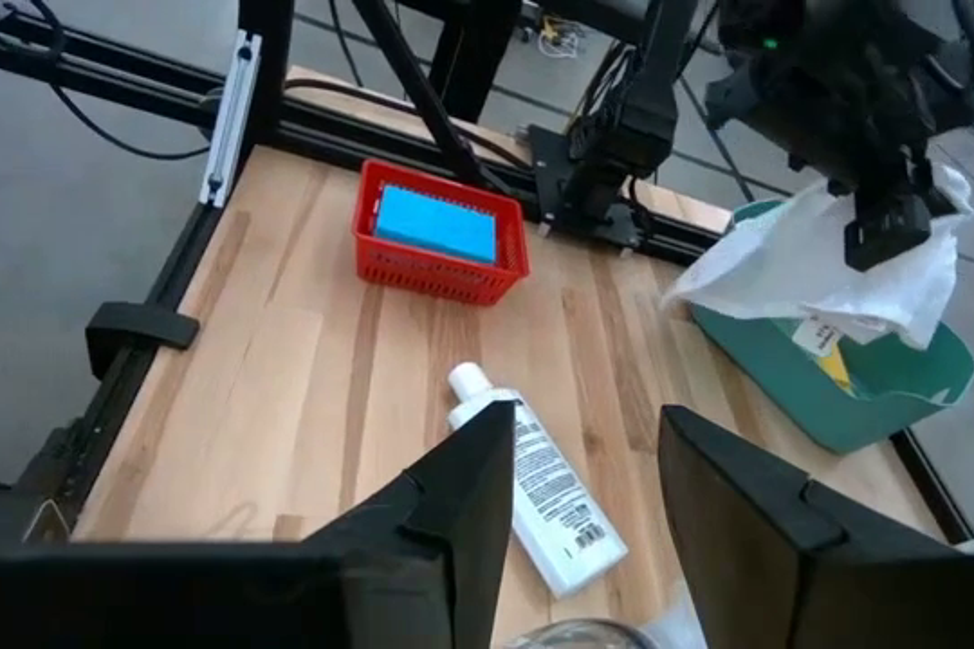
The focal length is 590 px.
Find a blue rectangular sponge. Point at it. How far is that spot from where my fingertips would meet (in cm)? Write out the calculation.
Where the fingertips would meet: pixel (589, 427), depth ≈ 10.9 cm
Blue rectangular sponge: pixel (421, 222), depth ≈ 50.5 cm
Forward = object depth - fingertip depth = 50.5 - 10.9 = 39.6 cm
Right of the fingertips ≈ -10.6 cm
Down from the fingertips ≈ -10.9 cm
Straight-line distance = √(forward² + right² + down²) = √(39.6² + (-10.6)² + (-10.9)²) = 42.4 cm
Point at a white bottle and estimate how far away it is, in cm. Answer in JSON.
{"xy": [570, 539], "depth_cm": 38.2}
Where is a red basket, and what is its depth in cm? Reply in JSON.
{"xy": [394, 264], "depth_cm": 49.5}
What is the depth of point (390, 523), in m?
0.063
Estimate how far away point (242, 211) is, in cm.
51.1
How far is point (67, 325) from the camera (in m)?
1.287
